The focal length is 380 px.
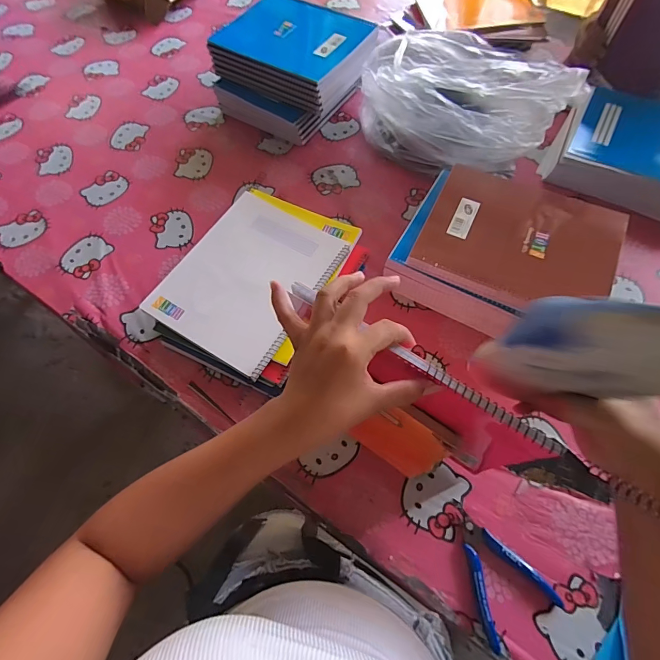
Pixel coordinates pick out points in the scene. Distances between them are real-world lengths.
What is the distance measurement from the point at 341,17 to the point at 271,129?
25.0cm

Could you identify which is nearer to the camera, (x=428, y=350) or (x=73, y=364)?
(x=428, y=350)

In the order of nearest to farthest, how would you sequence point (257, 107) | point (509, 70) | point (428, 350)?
point (428, 350) → point (509, 70) → point (257, 107)

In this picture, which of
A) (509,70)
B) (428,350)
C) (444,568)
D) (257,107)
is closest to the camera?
(444,568)

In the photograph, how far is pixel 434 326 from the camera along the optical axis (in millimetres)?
555

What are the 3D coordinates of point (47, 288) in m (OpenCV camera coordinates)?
(-0.451, -0.067, 0.589)

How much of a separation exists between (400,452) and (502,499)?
12.7cm

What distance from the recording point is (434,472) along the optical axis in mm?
470

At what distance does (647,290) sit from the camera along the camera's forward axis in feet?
1.89

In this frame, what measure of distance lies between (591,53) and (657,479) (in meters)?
0.89

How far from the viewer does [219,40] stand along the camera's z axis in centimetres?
67.8

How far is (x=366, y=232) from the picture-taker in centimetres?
61.5

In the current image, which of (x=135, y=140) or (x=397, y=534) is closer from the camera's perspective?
(x=397, y=534)

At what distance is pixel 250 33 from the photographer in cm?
68.6

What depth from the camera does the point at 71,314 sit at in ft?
1.85

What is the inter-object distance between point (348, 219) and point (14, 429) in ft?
5.07

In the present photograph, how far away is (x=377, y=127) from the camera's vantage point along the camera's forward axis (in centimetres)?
69.6

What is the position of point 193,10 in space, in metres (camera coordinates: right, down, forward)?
(-0.356, -0.836, 0.947)

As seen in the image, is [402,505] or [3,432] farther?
[3,432]

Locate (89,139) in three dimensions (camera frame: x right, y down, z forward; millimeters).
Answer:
(-491, -388, 743)

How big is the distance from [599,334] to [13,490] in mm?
1867

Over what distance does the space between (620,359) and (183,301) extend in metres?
0.49

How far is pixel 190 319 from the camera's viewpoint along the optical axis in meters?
0.52
